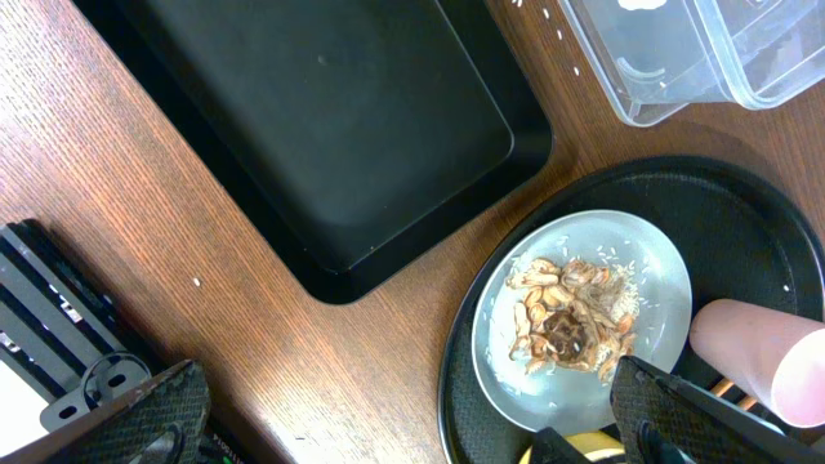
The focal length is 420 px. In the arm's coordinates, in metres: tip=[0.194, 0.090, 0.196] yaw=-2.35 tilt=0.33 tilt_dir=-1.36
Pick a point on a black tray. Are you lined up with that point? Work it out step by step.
Black tray: pixel (726, 217)
Where the gripper would land: (358, 226)
Offset right in the picture ≈ 0.309 m
Offset up in the picture ≈ 0.003 m
Picture right, in the arm's axes = (cos(yaw), sin(yaw)) = (cos(-2.35), sin(-2.35)) = (-0.703, -0.711)
Picture up, in the arm's axes = (-sin(yaw), cos(yaw)) = (0.711, -0.703)
Move = offset right × picture right + offset up × picture up = 0.309 × (-0.703, -0.711) + 0.003 × (0.711, -0.703) = (-0.215, -0.222) m
Target = tip + move = (0.194, 0.090) + (-0.215, -0.222) = (-0.021, -0.132) m
Distance to move = √((-0.215)² + (-0.222)²) = 0.309 m
Lined up (within 0.02 m)? 0.309 ≥ 0.02, so no
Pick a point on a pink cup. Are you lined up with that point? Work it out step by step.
Pink cup: pixel (761, 343)
Where the gripper would land: (358, 226)
Offset right in the picture ≈ 0.288 m
Offset up in the picture ≈ -0.081 m
Picture right, in the arm's axes = (cos(yaw), sin(yaw)) = (cos(-2.35), sin(-2.35)) = (-0.703, -0.711)
Picture up, in the arm's axes = (-sin(yaw), cos(yaw)) = (0.711, -0.703)
Move = offset right × picture right + offset up × picture up = 0.288 × (-0.703, -0.711) + (-0.081) × (0.711, -0.703) = (-0.260, -0.148) m
Target = tip + move = (0.194, 0.090) + (-0.260, -0.148) = (-0.066, -0.058) m
Distance to move = √((-0.260)² + (-0.148)²) = 0.299 m
Lined up (within 0.02 m)? 0.299 ≥ 0.02, so no
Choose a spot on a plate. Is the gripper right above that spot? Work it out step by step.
Plate: pixel (557, 398)
Where the gripper would land: (358, 226)
Offset right in the picture ≈ 0.165 m
Offset up in the picture ≈ -0.150 m
Picture right, in the arm's axes = (cos(yaw), sin(yaw)) = (cos(-2.35), sin(-2.35)) = (-0.703, -0.711)
Picture up, in the arm's axes = (-sin(yaw), cos(yaw)) = (0.711, -0.703)
Move = offset right × picture right + offset up × picture up = 0.165 × (-0.703, -0.711) + (-0.150) × (0.711, -0.703) = (-0.223, -0.012) m
Target = tip + move = (0.194, 0.090) + (-0.223, -0.012) = (-0.029, 0.078) m
Distance to move = √((-0.223)² + (-0.012)²) = 0.223 m
Lined up (within 0.02 m)? 0.223 ≥ 0.02, so no
